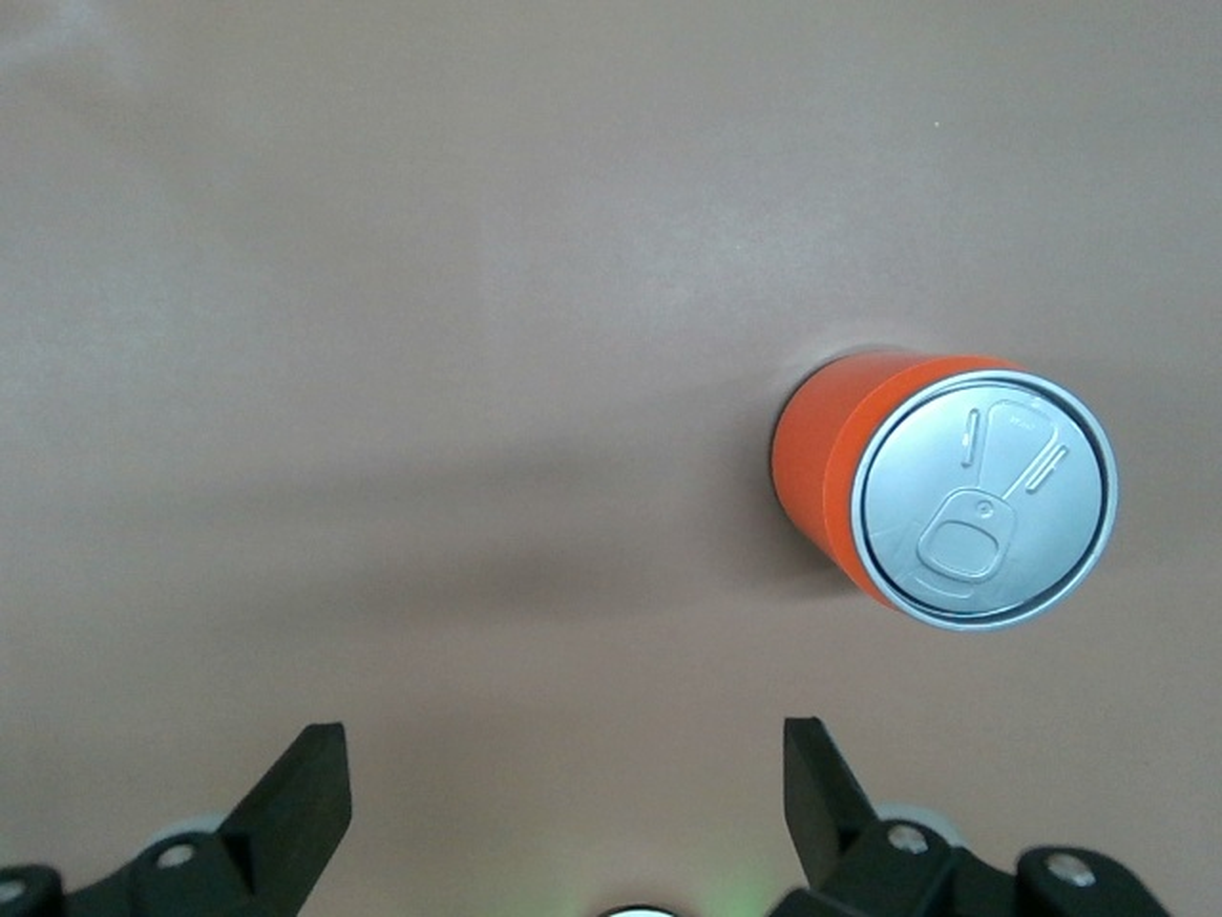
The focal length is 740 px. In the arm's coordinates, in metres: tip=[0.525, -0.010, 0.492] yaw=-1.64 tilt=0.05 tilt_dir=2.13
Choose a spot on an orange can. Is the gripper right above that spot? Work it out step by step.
Orange can: at (976, 499)
Where the gripper would land: (619, 448)
Offset right in the picture ≈ 0.225 m
Offset up in the picture ≈ -0.009 m
Picture right, in the arm's axes = (cos(yaw), sin(yaw)) = (cos(-1.64), sin(-1.64)) = (-0.069, -0.998)
Picture up, in the arm's axes = (-sin(yaw), cos(yaw)) = (0.998, -0.069)
Move = offset right × picture right + offset up × picture up = 0.225 × (-0.069, -0.998) + (-0.009) × (0.998, -0.069) = (-0.025, -0.224) m
Goal = tip + move = (0.525, -0.010) + (-0.025, -0.224) = (0.500, -0.234) m
Length of the move = √((-0.025)² + (-0.224)²) = 0.225 m
Lined up (within 0.02 m)? 0.225 ≥ 0.02, so no
